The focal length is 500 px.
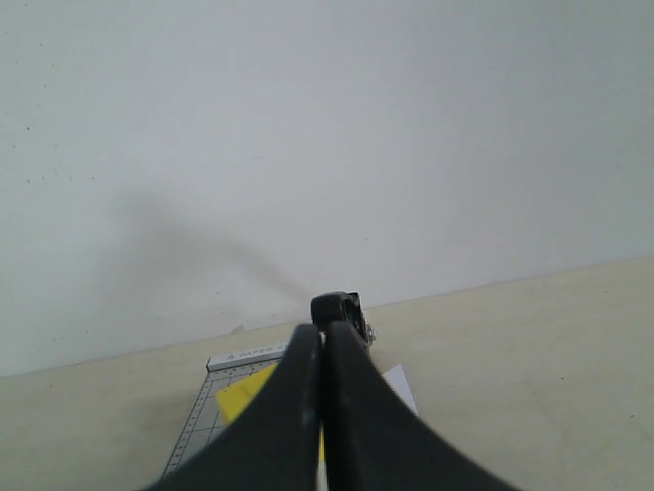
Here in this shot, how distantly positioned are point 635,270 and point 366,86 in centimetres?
40.9

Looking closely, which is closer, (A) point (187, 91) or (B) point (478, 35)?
(B) point (478, 35)

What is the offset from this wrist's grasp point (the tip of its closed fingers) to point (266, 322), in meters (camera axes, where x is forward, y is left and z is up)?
(0.618, 0.086, -0.113)

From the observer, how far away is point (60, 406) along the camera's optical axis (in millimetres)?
662

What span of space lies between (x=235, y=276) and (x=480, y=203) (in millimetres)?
352

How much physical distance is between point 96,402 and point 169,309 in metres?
0.152

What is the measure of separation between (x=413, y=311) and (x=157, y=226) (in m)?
0.371

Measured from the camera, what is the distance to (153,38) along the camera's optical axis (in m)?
0.629

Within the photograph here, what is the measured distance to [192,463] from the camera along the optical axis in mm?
64

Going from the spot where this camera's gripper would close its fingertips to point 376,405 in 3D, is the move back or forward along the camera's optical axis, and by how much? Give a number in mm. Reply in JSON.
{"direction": "back", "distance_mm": 39}

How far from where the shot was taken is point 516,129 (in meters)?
0.624

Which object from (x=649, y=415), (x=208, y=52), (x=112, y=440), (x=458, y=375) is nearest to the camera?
(x=649, y=415)

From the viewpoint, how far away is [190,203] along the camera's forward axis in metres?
0.692

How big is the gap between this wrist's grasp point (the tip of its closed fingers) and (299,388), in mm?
34

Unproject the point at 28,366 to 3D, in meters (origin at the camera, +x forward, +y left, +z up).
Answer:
(0.794, 0.464, -0.223)

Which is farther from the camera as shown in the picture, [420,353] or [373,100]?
[373,100]

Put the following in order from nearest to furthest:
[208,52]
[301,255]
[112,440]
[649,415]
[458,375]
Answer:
[649,415], [458,375], [112,440], [208,52], [301,255]

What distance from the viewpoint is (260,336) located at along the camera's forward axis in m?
0.717

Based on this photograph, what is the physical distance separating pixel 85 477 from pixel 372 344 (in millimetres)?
337

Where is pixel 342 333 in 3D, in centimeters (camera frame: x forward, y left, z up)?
(10.9, -0.4, -2.4)

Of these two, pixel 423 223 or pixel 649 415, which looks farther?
pixel 423 223

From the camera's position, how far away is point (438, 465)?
64mm

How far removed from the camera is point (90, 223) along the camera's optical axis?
28.10 inches

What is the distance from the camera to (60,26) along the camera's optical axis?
636 mm

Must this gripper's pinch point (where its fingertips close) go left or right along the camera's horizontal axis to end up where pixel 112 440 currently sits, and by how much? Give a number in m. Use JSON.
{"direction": "left", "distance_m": 0.234}

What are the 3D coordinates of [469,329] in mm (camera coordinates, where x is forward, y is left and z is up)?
(599, -171, -126)

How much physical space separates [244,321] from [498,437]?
409 millimetres
